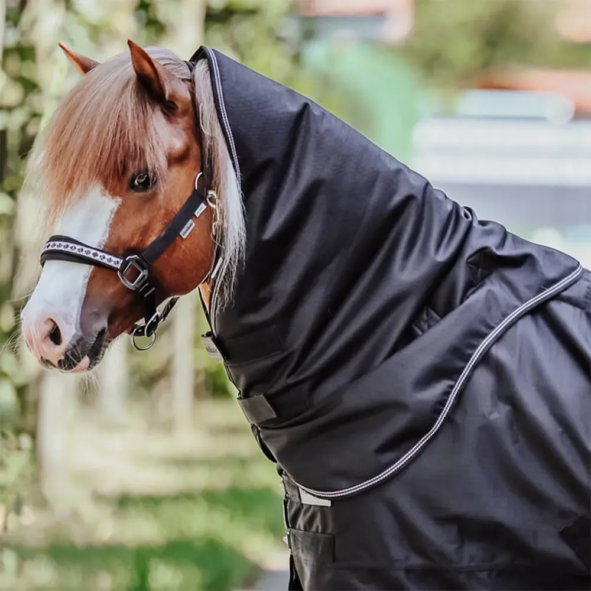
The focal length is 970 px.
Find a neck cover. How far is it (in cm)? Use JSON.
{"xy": [356, 289], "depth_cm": 149.5}
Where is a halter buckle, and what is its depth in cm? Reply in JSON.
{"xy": [139, 268], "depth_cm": 146.7}
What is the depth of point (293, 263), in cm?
148.1
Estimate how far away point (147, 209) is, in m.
1.467
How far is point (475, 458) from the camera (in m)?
1.429
